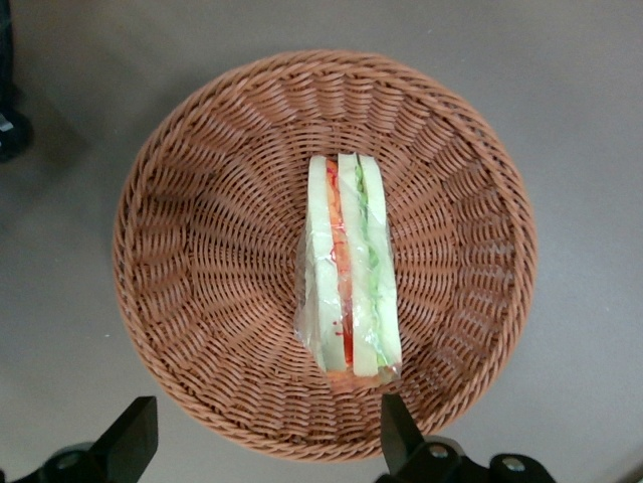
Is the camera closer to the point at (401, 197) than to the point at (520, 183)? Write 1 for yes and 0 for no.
0

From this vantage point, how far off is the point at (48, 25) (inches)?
11.6

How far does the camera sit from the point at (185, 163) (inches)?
10.9

